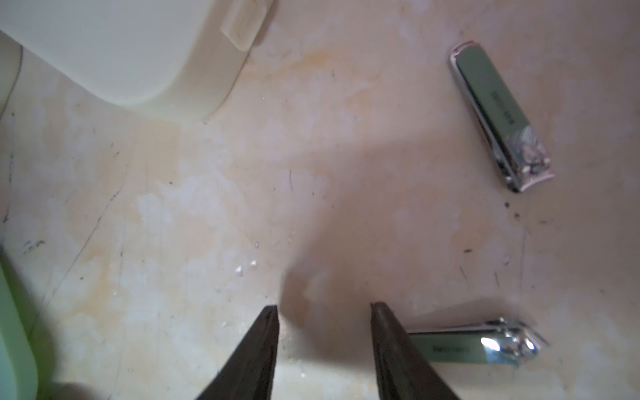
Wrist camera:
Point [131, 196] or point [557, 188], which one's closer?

point [557, 188]

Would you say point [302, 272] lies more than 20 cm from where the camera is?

nope

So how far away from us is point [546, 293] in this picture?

9 cm

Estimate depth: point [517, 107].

9 cm

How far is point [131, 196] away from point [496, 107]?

17 cm

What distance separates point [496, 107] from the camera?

9 cm

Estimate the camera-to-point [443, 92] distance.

9 cm

